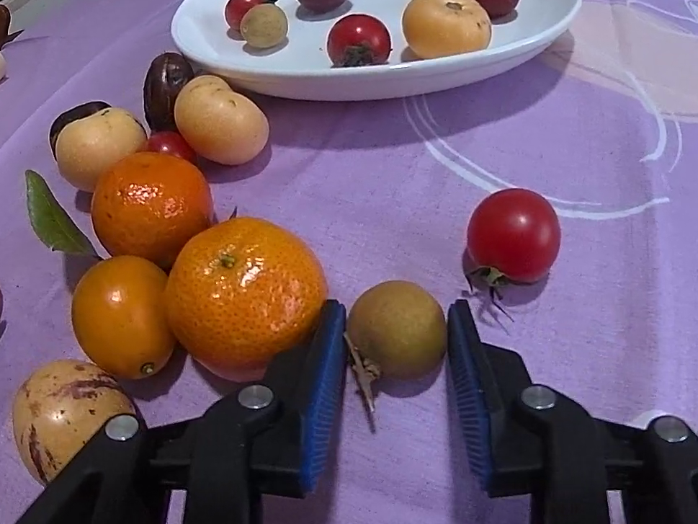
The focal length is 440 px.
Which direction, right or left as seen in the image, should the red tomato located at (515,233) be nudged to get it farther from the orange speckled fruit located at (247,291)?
Right
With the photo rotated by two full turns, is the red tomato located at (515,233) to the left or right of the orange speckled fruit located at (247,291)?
Right
